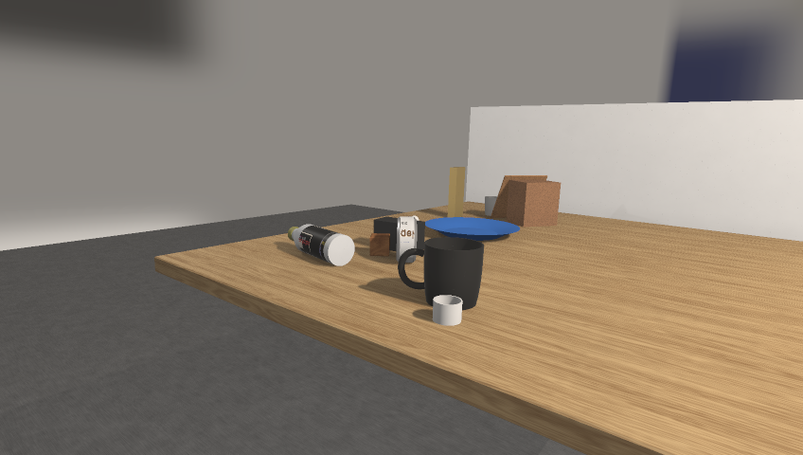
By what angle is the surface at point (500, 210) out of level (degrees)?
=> ~65 deg
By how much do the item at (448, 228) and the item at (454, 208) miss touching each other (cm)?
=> ~10 centimetres
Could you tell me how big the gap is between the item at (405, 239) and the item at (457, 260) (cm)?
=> ~13 centimetres
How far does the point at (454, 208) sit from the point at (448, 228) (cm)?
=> ~18 centimetres
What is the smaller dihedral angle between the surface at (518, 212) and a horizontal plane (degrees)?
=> ~90 deg
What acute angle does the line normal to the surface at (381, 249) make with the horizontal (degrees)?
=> ~0 deg
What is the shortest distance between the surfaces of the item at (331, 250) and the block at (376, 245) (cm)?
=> ~6 centimetres
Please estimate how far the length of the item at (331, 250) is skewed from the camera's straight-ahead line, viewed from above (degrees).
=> ~41 deg
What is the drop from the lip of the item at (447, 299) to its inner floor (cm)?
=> ~2 centimetres
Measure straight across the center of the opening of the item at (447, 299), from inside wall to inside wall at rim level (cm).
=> ~3 centimetres
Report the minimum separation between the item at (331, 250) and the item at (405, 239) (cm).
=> ~8 centimetres
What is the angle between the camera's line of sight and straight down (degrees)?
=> ~79 deg
